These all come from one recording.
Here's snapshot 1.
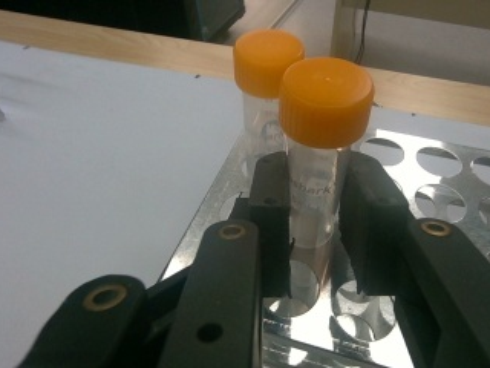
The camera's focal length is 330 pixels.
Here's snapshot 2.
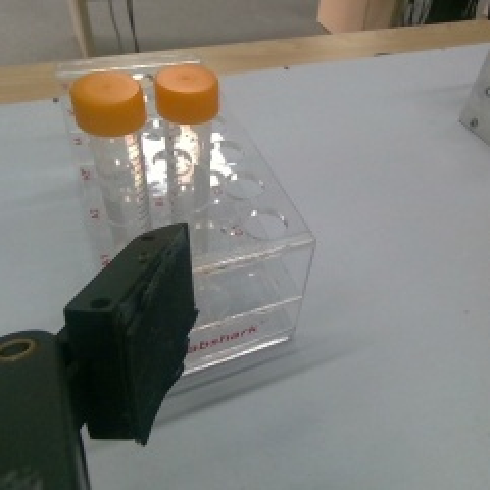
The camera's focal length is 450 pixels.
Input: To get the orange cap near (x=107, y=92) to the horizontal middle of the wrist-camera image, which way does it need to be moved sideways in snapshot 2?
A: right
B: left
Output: A: right
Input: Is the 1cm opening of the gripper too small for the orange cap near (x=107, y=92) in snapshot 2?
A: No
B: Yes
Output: B: Yes
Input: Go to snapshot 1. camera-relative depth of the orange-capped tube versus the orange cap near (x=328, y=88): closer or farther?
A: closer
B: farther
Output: B: farther
